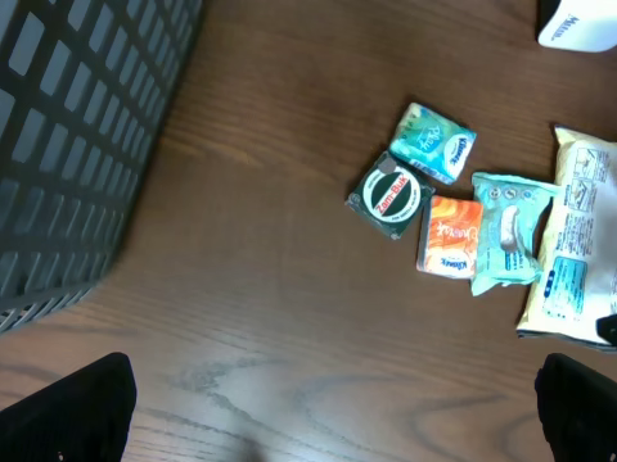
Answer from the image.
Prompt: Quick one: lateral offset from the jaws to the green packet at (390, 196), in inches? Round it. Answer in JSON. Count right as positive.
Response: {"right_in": 2}

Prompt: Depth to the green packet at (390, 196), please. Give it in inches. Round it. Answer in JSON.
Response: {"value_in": 16}

